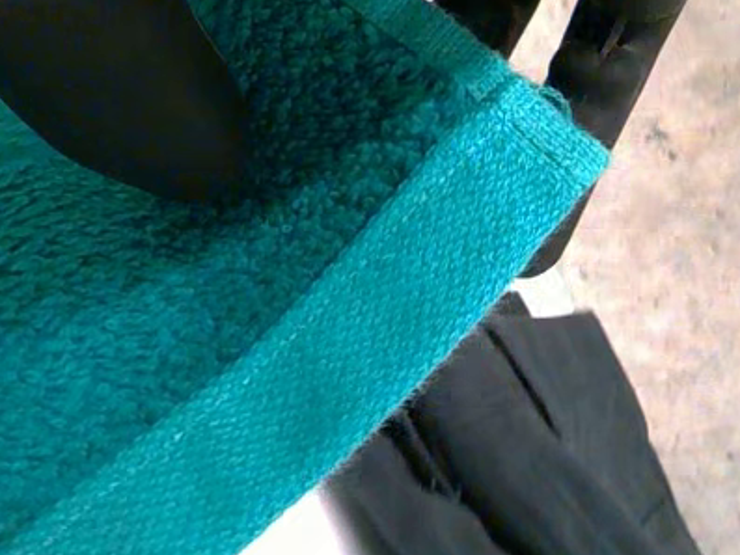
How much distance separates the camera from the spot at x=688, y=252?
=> 574 mm.
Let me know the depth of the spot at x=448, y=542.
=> 207 mm.
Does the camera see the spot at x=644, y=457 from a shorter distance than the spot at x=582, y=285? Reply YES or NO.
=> YES.
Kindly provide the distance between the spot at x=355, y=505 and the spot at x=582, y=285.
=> 426 mm.
